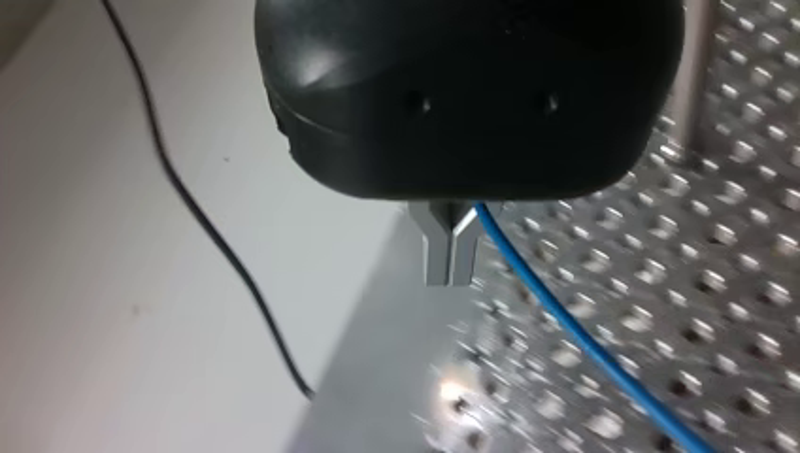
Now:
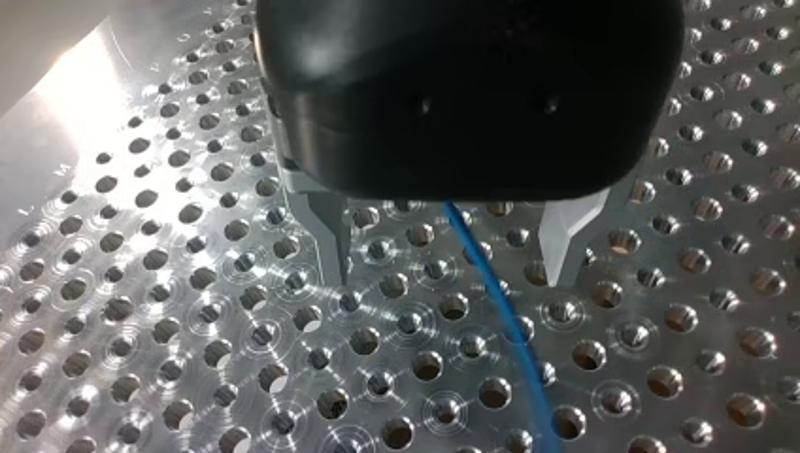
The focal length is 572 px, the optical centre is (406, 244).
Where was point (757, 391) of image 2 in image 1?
out of view
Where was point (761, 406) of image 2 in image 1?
out of view
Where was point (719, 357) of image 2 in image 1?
out of view
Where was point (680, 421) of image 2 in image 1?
out of view
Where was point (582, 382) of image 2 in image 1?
out of view
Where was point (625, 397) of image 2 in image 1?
out of view
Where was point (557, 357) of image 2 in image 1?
out of view
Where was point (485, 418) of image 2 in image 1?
out of view
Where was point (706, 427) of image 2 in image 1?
out of view
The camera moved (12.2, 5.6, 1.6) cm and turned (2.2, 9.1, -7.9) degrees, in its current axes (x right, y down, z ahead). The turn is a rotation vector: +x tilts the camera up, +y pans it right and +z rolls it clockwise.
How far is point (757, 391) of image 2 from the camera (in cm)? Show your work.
Same point in image 1: out of view, so can't triangulate
Depth by eye ≈ 15.0 cm
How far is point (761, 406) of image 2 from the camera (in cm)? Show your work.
Same point in image 1: out of view, so can't triangulate
Depth by eye ≈ 14.7 cm
